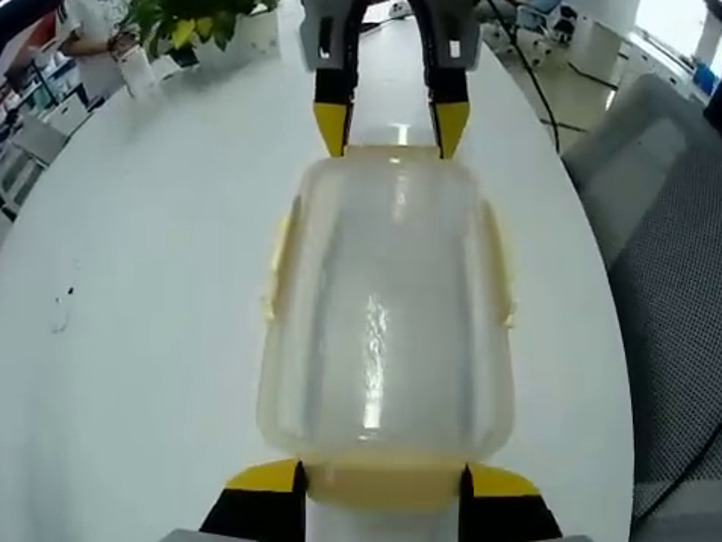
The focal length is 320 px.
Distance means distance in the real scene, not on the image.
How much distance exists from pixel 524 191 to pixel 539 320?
0.142 metres

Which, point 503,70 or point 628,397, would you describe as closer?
point 628,397

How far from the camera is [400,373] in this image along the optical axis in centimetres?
16.9

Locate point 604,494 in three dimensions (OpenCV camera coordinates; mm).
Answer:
(175, 154, 137)

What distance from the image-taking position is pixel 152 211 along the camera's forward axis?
32.7 centimetres

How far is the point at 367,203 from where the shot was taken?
0.734 ft

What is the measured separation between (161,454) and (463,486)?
0.227 meters

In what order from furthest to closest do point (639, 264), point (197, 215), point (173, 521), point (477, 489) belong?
1. point (197, 215)
2. point (639, 264)
3. point (173, 521)
4. point (477, 489)

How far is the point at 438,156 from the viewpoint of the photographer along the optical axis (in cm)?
19.3

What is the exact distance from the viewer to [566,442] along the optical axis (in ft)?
0.540

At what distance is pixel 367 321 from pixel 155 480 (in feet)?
0.695

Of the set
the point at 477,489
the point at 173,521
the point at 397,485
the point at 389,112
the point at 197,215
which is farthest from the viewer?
the point at 389,112

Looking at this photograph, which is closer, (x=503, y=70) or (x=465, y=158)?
(x=465, y=158)

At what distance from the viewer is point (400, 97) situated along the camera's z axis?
39.7 centimetres

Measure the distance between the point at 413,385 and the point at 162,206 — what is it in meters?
0.344

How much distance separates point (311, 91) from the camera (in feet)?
1.413

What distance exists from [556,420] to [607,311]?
0.111m

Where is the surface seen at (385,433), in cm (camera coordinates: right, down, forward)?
(1.2, 8.3, 14.8)

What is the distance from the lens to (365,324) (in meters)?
0.188

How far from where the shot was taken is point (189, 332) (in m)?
0.237

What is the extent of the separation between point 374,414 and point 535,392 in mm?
119

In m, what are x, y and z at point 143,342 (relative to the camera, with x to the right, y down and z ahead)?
(-0.198, 0.056, 0.236)

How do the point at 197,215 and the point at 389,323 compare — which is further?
the point at 197,215
